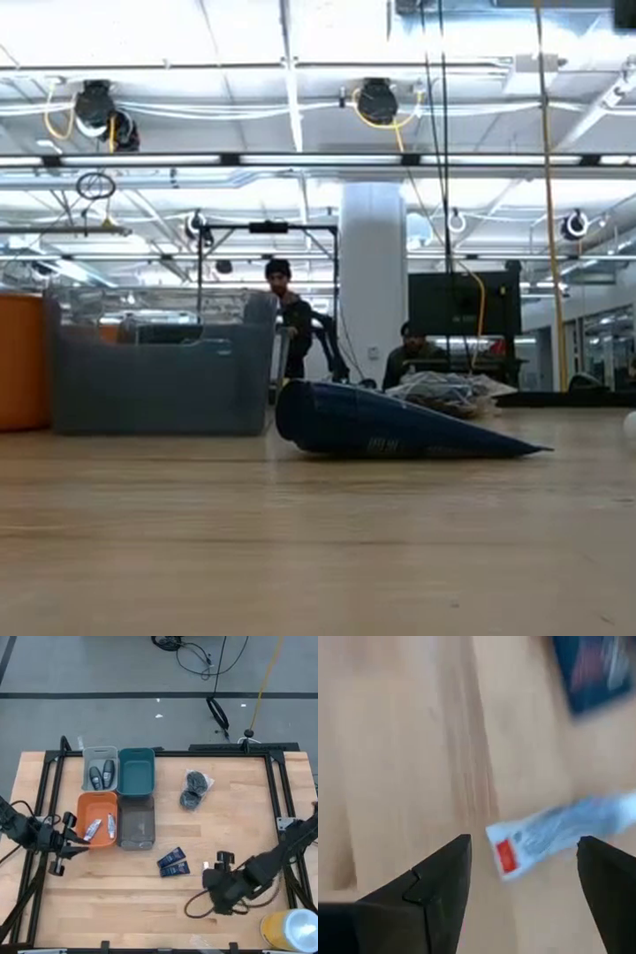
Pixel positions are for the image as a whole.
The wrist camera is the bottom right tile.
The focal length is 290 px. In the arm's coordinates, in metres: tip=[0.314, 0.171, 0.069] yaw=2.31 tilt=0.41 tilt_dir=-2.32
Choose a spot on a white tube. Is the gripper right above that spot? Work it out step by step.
White tube: at (565, 827)
Going straight down, the gripper lands at: (516, 831)
Error right in the image ~ 0.030 m
Error up in the image ~ 0.003 m
Image right, in the arm's axes = (cos(yaw), sin(yaw)) = (cos(2.31), sin(2.31)) = (-0.674, 0.739)
Image up, in the arm's axes = (-sin(yaw), cos(yaw)) = (-0.739, -0.674)
Move = error right * image right + error up * image up = 0.030 * (-0.674, 0.739) + 0.003 * (-0.739, -0.674) = (-0.022, 0.020) m
Goal = tip + move = (0.314, 0.171) + (-0.022, 0.020) = (0.292, 0.191) m
Distance to move = sqrt((-0.022)**2 + 0.020**2) = 0.030 m
Lined up (within 0.02 m)? 0.030 >= 0.02, so no
